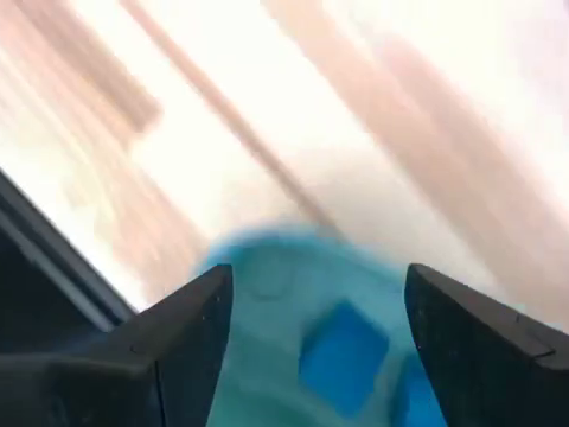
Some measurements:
**Question:** How far apart are the spot at pixel 152,235 and the spot at pixel 558,96 in real space, point to point in cm?
**Answer:** Around 18.9 centimeters, point to point.

**Question:** Would you say the spot at pixel 558,96 lies more than 10 centimeters from where the camera is? Answer yes or no.
**Answer:** Yes

**Question:** Q: distance between the spot at pixel 82,235 and the spot at pixel 289,120 in cm?
**Answer:** I get 11.4 centimeters.

**Question:** What's the range from the camera to the spot at pixel 472,203 in cm?
**Answer:** Approximately 17.2 centimeters.

**Question:** Now find how far the spot at pixel 228,197 is from the spot at pixel 83,295. I need it in cm.
**Answer:** About 9.1 centimeters apart.

**Question:** I'd like the distance from the camera to the spot at pixel 83,295. I need it in cm.
**Answer:** 19.3 centimeters or so.

